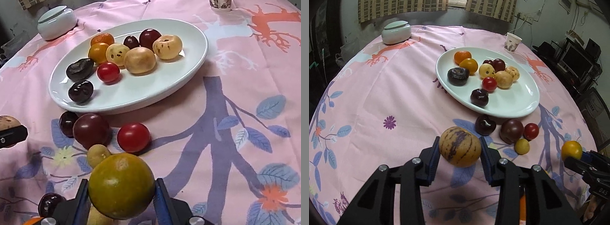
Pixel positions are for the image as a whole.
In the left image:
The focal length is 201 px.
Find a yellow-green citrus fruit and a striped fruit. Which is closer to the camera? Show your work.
Yellow-green citrus fruit: at (121, 187), depth: about 10.3 cm
Striped fruit: at (4, 123), depth: about 20.1 cm
Compare the depths: 10.3 < 20.1
Answer: yellow-green citrus fruit
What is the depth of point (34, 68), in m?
0.458
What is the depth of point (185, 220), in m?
0.077
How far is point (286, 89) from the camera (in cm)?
18.3
